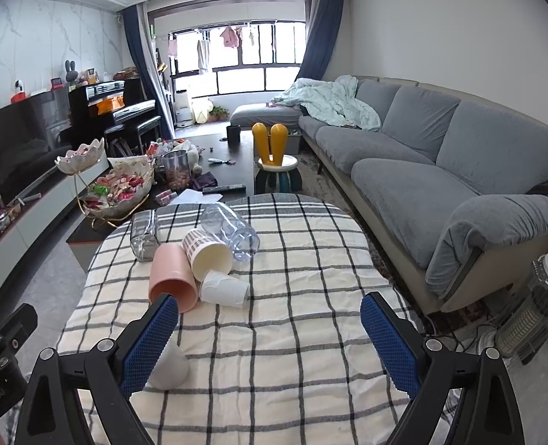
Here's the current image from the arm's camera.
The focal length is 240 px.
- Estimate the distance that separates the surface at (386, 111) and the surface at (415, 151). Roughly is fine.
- 2 ft
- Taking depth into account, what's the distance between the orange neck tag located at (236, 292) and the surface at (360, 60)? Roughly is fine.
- not in this picture
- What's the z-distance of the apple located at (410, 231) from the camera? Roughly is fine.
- no apple visible
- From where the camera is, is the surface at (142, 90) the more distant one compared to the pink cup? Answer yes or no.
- yes
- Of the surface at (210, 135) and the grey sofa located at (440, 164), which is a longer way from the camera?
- the surface at (210, 135)
